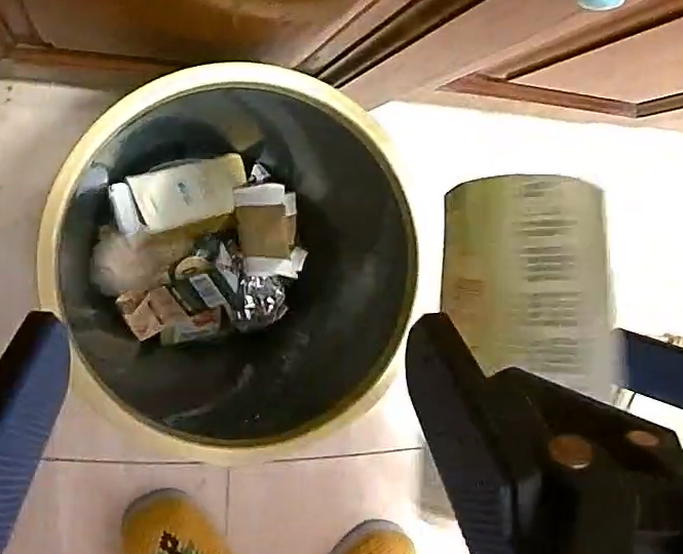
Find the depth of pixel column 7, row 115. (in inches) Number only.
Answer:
18.8
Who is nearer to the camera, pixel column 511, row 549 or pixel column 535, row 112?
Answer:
pixel column 511, row 549
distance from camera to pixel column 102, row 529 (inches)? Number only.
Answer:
21.5
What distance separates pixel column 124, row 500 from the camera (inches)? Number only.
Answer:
21.8
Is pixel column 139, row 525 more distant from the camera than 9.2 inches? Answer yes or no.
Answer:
yes
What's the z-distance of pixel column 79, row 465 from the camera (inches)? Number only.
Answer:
21.0
